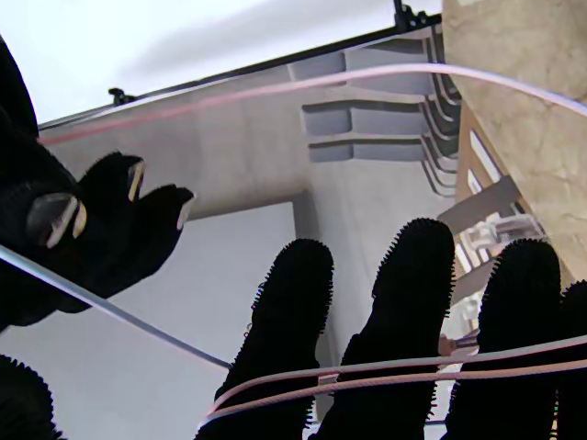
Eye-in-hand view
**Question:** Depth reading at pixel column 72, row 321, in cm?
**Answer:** 70.3 cm

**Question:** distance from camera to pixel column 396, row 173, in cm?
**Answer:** 78.3 cm

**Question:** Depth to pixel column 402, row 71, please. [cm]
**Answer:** 90.5 cm

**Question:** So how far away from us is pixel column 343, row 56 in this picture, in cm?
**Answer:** 91.6 cm

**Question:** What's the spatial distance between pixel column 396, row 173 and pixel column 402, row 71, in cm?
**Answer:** 23.4 cm

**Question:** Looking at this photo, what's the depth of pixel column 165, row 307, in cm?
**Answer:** 68.2 cm

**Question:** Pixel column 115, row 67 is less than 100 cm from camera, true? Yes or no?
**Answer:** No

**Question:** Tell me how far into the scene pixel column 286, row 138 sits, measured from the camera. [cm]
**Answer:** 91.3 cm

